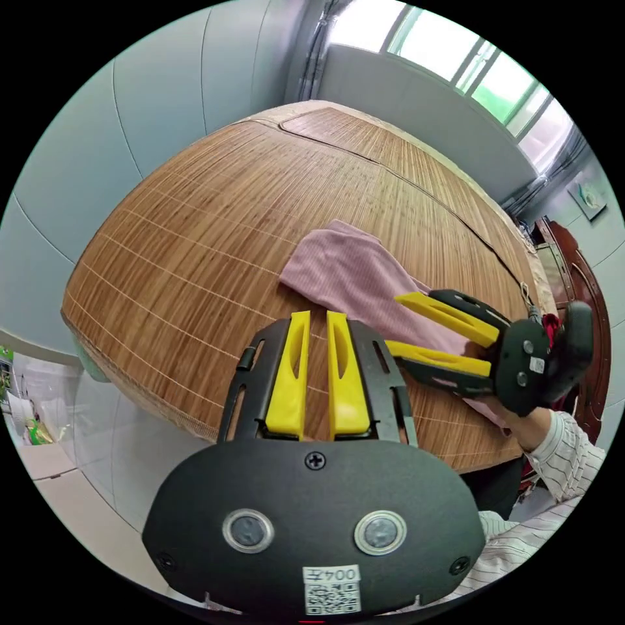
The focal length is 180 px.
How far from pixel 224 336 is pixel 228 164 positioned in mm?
538

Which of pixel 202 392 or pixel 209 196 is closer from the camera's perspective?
pixel 202 392

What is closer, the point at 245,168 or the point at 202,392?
the point at 202,392

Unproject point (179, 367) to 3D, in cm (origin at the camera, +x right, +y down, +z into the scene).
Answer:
(-23.5, 8.6, 26.1)

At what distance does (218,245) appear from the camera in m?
0.341

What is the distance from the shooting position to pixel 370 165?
1.872 ft

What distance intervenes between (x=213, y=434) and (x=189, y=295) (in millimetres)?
252

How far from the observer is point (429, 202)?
0.585m

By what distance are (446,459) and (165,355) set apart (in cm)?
66.8

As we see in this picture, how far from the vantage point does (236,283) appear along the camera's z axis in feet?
1.078

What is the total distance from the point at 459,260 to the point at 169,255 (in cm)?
85.9

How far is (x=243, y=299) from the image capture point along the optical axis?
0.323 m

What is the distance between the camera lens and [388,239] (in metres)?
0.449

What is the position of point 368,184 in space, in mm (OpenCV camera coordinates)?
(184, -456, 513)

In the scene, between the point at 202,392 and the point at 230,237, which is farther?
the point at 230,237

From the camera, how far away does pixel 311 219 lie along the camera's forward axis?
0.412 metres

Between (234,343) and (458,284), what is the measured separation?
642 mm

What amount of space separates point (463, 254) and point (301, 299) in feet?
2.182

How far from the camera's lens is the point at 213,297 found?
311mm

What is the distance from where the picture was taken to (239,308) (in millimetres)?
317

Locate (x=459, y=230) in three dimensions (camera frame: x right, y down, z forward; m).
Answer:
(0.630, -0.377, 0.589)
